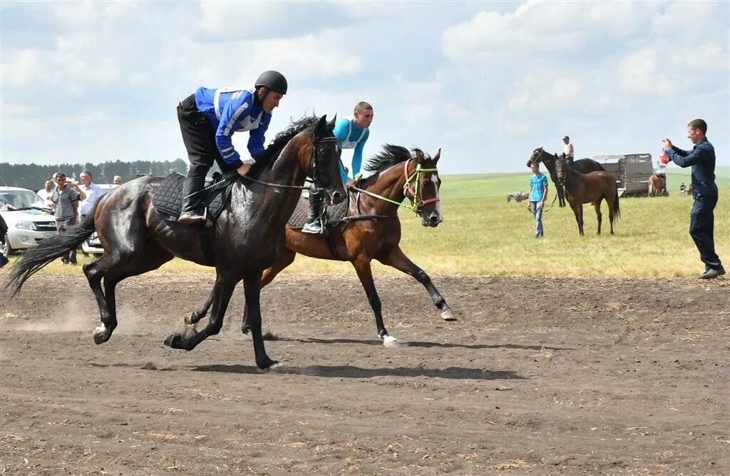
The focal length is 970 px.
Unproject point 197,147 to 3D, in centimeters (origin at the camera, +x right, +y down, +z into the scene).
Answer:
(-164, -89, 948)

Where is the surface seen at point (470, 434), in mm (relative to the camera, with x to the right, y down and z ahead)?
(706, 1321, 6504)

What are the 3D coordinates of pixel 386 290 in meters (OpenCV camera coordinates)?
(0.30, 0.76, 13.92)

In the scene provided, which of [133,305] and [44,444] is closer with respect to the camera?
[44,444]

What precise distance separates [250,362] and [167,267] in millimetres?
9179

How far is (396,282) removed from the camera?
570 inches

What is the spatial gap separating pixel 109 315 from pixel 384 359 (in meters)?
2.87

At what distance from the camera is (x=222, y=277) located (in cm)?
934

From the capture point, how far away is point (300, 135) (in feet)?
30.1

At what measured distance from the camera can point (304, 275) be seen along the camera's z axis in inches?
628

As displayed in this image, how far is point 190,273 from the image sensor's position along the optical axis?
17016 mm

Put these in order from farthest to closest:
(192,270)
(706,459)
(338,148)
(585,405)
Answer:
(192,270) > (338,148) > (585,405) > (706,459)

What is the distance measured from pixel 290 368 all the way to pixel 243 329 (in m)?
2.28

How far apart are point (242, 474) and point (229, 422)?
115 cm

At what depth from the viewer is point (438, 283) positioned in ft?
47.0

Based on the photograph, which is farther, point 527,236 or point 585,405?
point 527,236

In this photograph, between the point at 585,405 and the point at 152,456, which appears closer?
the point at 152,456

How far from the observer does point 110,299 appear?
1009 cm

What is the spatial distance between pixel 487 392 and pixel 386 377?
1158 millimetres

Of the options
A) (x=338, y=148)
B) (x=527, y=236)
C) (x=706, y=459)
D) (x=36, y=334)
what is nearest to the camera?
(x=706, y=459)

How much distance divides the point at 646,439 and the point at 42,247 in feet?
23.3

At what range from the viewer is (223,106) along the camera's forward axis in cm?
902

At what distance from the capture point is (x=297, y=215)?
464 inches
